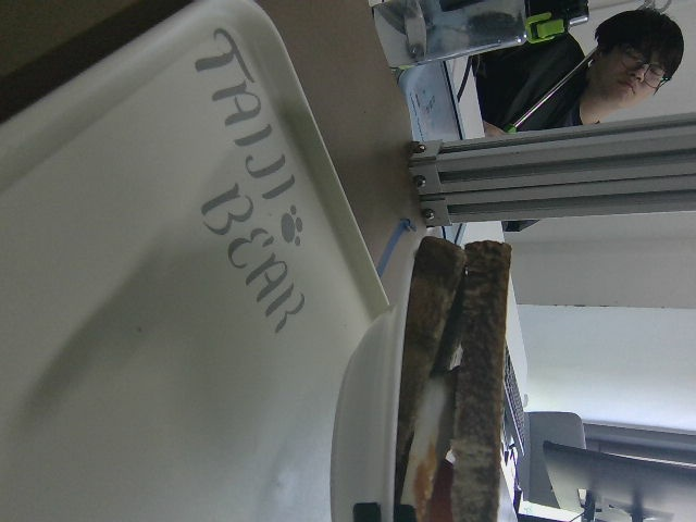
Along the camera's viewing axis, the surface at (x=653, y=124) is 33.8 centimeters out.
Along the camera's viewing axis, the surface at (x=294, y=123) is 25.6 centimeters out.
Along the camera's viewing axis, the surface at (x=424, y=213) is 42.9 centimeters out.
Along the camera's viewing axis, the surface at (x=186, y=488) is 18.8 centimeters out.
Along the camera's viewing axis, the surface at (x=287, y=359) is 25.1 centimeters out.
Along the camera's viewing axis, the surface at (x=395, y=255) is 38.1 centimeters out.
